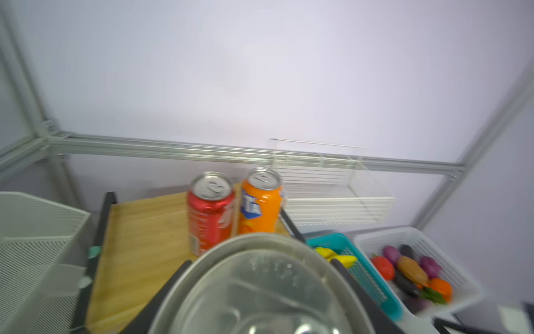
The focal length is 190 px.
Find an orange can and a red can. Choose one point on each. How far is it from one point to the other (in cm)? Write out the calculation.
Orange can: at (262, 191), depth ≈ 25.7 cm
Red can: at (210, 194), depth ≈ 24.0 cm
Offset across the image ≈ 6.6 cm
Depth offset = 25.7 - 24.0 = 1.7 cm
Total distance = √(offset across the image² + depth offset²) = √(6.6² + 1.7²) = 6.8 cm
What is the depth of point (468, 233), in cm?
64.9
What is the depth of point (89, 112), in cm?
39.3
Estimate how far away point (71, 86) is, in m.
0.363
